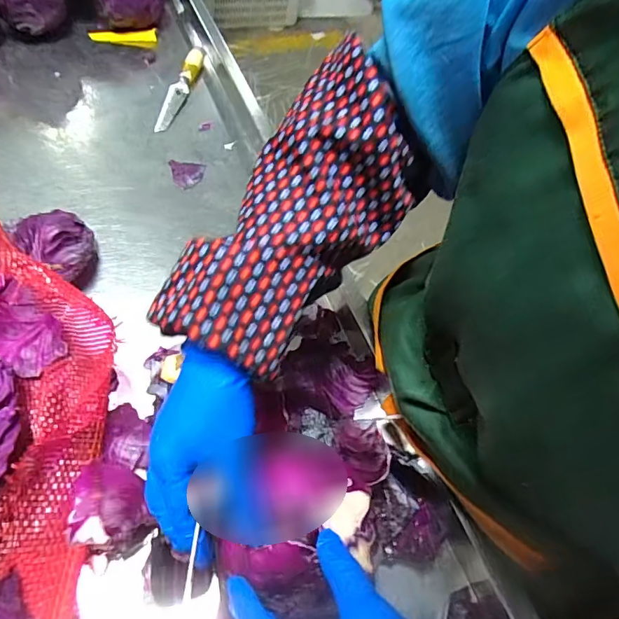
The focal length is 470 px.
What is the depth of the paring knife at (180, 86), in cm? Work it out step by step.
Opposite edges: (202, 48), (156, 132)
Physical size across the line of sight ~ 14.7 cm
Size in pixels = sqrt((202 - 156)**2 + (132 - 48)**2) = 96 px
Depth = focal length * physical size / size in pixels = 470 * 14.7 / 96 = 72.0 cm
